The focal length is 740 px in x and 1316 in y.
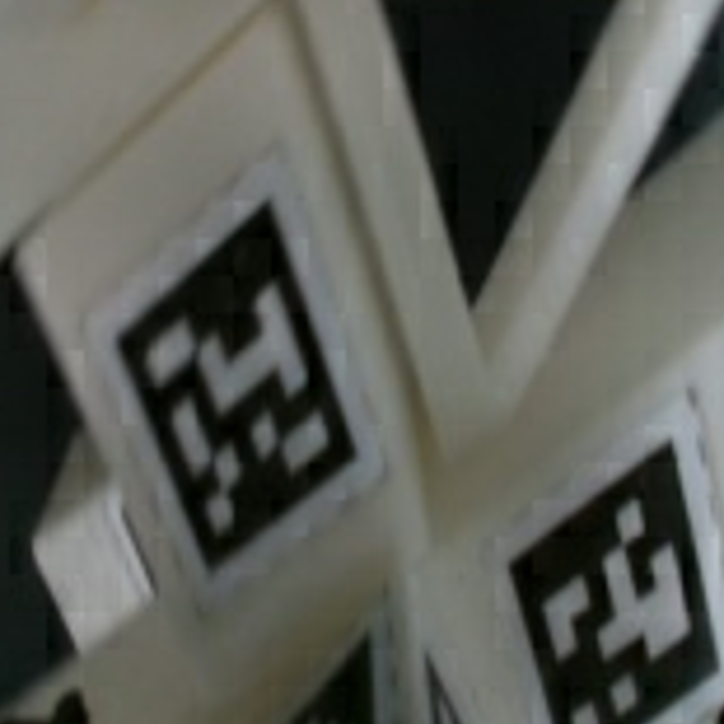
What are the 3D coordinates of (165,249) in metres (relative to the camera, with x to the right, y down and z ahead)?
(-0.022, -0.007, 0.083)

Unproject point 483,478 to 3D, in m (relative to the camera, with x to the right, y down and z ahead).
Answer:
(0.015, 0.008, 0.093)

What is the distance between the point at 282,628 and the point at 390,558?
1.5cm

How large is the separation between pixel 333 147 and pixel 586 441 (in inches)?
1.41

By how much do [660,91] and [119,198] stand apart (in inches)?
2.43

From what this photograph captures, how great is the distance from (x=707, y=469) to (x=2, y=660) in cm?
18.4

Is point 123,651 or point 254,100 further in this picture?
point 123,651

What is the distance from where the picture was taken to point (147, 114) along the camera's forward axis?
79 mm

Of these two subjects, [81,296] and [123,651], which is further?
[123,651]

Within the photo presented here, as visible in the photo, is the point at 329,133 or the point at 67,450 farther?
the point at 67,450

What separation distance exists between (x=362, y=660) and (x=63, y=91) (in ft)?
0.160

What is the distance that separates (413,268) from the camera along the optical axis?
0.299 ft

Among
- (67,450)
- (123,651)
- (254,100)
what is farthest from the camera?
(67,450)

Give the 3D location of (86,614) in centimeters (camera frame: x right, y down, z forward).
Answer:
(-6.7, 3.5, 18.0)

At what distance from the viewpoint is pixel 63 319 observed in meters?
0.084

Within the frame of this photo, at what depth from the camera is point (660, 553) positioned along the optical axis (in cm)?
9.1

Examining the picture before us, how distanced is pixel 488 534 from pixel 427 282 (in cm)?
1.9

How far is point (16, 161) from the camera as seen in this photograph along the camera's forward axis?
79 millimetres

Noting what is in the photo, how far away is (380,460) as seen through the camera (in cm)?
8.9

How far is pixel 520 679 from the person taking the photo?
95 mm

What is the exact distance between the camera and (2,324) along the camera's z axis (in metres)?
0.181

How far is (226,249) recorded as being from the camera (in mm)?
83

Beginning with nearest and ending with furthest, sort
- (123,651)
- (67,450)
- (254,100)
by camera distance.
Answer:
(254,100) < (123,651) < (67,450)
